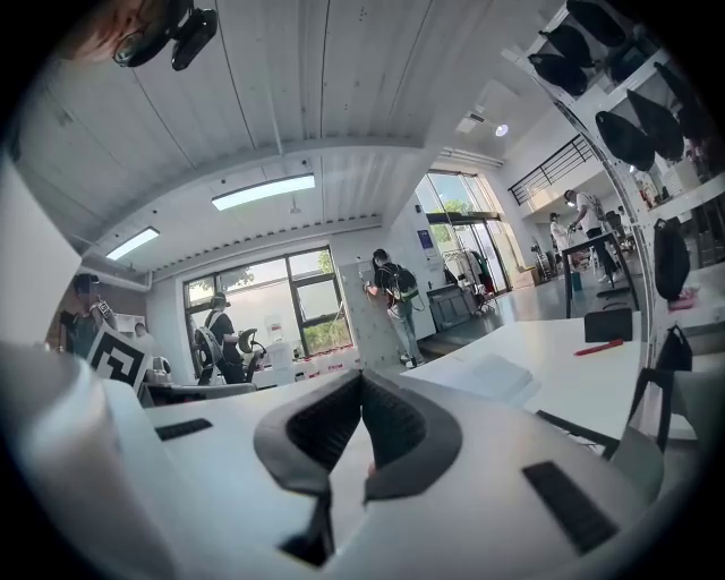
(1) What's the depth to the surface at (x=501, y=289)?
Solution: 4.0 m
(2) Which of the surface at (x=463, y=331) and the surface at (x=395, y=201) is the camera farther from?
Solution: the surface at (x=395, y=201)
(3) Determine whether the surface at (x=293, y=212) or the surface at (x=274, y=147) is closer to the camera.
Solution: the surface at (x=274, y=147)
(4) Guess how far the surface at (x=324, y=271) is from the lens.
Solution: 3.5 m
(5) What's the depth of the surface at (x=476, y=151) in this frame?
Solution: 4.0 m
